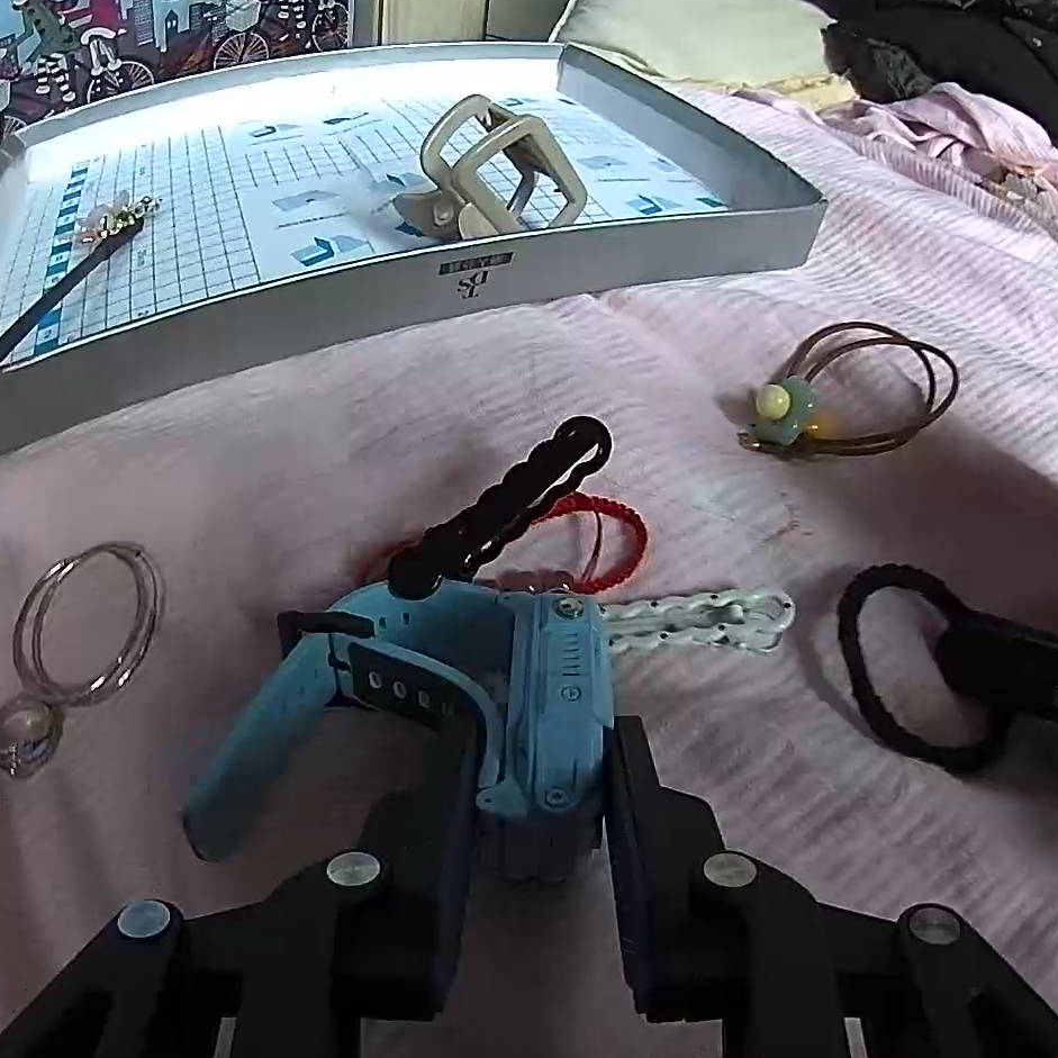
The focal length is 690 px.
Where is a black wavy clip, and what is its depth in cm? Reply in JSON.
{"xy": [509, 507], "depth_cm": 14.8}
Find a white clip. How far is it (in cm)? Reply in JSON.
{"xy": [701, 614], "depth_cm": 16.3}
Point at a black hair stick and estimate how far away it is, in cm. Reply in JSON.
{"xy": [48, 299], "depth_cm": 17.1}
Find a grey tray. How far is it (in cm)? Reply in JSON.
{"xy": [419, 299], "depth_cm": 20.0}
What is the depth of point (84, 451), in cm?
17.1
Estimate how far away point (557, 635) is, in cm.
12.7
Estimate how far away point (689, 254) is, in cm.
23.3
